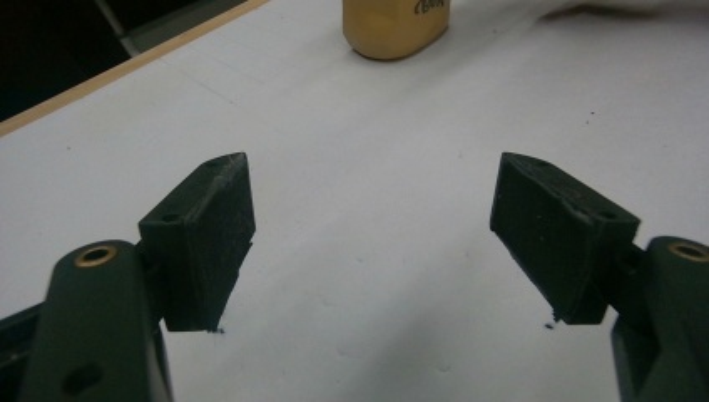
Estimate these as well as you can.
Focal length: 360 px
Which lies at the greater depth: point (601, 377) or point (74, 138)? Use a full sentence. Out of point (601, 377) and point (74, 138), the one further from the camera is point (74, 138).
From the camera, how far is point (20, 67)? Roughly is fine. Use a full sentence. The range from the camera to point (20, 67) is 124 cm.
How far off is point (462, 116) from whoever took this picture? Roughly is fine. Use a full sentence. In this image, the depth of point (462, 116) is roughly 21 cm.
